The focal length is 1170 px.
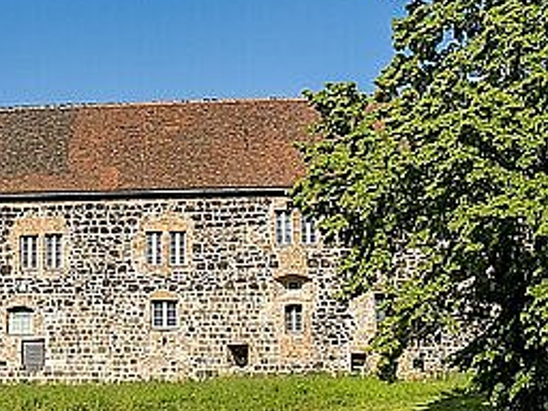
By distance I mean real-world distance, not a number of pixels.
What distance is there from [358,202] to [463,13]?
4.16 m

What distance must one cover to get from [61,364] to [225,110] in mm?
10675

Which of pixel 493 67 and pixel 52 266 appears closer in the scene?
pixel 493 67

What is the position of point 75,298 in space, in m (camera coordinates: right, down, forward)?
(-6.51, 3.08, 38.29)

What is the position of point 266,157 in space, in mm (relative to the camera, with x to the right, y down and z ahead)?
(-259, -1606, 39212)

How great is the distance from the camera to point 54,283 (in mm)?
38319

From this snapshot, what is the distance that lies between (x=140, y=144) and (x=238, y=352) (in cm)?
793

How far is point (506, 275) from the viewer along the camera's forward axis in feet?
71.6

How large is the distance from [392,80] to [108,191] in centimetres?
1692

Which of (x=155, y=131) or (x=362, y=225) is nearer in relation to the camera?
(x=362, y=225)

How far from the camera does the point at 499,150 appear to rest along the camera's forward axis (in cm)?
2093

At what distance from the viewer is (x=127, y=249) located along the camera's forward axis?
38.4 meters

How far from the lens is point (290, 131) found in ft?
132

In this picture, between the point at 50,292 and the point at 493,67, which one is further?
the point at 50,292

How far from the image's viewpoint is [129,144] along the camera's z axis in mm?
40237

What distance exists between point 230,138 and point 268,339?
7.05 meters

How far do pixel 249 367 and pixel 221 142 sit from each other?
25.2 feet

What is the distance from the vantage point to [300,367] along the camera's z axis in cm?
3800

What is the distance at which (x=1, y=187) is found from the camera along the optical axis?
38.5 meters

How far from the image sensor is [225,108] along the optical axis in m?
41.7

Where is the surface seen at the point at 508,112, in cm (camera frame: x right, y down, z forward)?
(400, -161, 2066)
